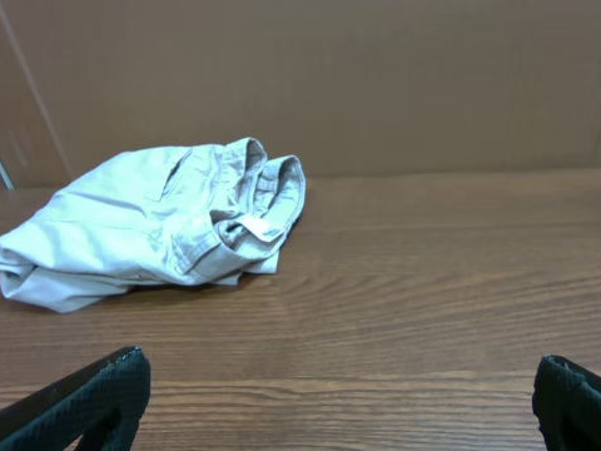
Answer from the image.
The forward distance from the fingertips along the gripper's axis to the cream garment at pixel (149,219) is 30.8 cm.
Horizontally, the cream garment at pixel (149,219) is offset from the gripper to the left.
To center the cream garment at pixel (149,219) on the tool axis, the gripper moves 20.1 cm to the left and 10.5 cm down.
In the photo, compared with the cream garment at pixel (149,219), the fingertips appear lower.
